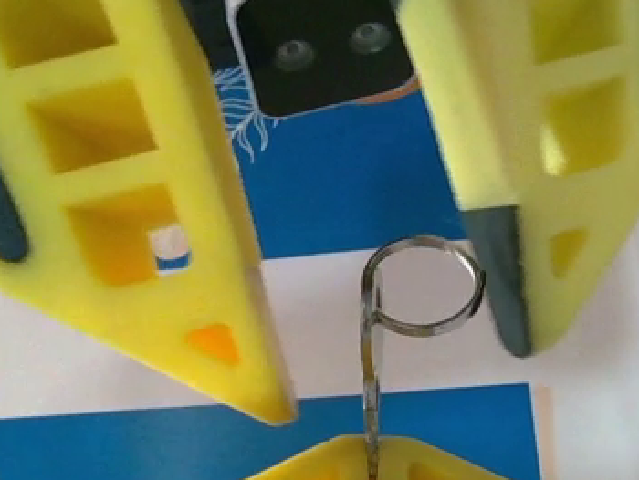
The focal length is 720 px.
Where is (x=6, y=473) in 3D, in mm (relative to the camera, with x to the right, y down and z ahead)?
(-270, 201, 643)

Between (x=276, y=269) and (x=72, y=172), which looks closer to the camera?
(x=72, y=172)

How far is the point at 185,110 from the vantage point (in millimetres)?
71

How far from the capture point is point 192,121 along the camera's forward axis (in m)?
0.072

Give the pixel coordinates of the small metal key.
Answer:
[373, 386]

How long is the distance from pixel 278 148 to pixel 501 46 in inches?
24.59

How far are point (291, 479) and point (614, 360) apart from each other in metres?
0.524

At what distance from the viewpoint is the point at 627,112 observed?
76 millimetres

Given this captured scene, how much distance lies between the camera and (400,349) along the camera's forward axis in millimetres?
594

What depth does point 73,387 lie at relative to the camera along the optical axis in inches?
25.77

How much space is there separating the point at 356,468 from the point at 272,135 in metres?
0.629

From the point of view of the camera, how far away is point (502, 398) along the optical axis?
560 mm

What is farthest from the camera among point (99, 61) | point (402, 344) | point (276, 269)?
point (276, 269)

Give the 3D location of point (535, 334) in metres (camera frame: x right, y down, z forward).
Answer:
(0.025, 0.011, 0.083)

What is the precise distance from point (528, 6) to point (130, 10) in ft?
0.128

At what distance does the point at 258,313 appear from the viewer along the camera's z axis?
7.9 centimetres

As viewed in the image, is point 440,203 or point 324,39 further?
point 440,203

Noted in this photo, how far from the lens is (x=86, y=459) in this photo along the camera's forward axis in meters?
0.629
